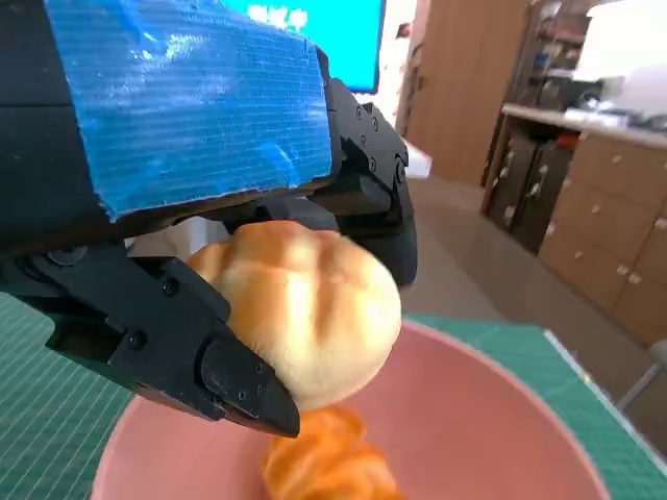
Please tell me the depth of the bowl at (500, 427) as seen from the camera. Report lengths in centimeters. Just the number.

21.3

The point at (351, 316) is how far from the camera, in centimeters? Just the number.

10.9

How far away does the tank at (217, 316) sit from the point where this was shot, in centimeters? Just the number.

Not in the image.

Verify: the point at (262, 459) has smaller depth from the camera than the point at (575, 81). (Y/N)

Y.

